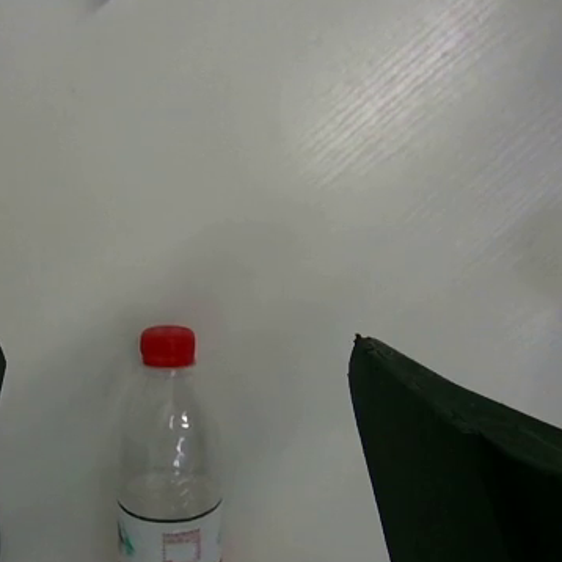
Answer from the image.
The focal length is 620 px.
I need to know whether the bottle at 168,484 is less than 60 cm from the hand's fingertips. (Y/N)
Y
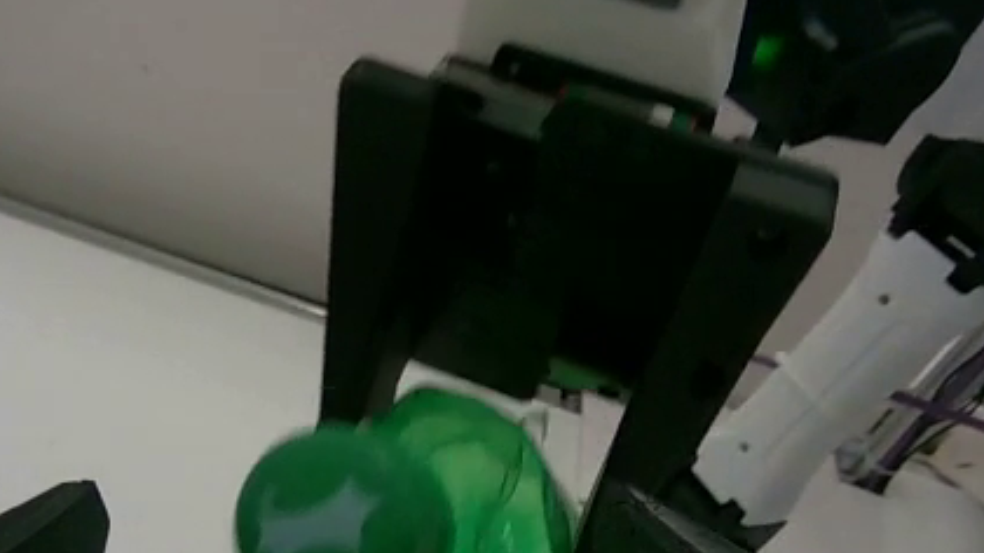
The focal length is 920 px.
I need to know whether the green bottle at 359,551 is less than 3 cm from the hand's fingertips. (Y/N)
Y
